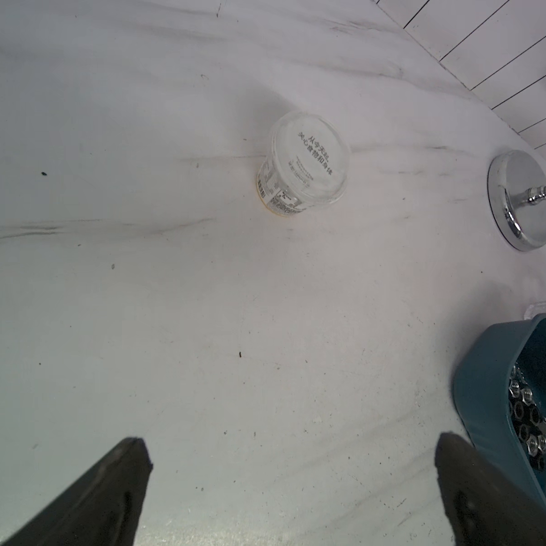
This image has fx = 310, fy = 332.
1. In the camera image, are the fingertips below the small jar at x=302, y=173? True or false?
true
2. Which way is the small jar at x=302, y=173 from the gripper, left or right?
right
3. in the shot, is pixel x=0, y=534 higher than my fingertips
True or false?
false
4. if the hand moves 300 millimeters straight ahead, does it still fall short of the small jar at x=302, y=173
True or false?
false
